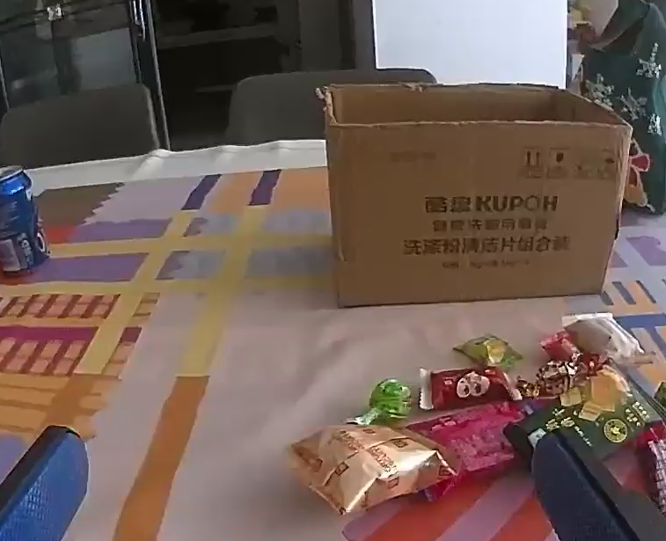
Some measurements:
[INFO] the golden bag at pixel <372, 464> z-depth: 24.4 centimetres.
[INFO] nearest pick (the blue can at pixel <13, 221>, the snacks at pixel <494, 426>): The snacks.
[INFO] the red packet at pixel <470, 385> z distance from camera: 31.9 centimetres.
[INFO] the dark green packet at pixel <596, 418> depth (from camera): 26.3 centimetres.
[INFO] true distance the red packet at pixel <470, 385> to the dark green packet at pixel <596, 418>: 8.3 centimetres.
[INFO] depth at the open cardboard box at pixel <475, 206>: 38.5 centimetres.
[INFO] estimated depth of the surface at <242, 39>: 328.7 centimetres.
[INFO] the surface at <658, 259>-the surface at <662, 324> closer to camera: The surface at <662, 324>.
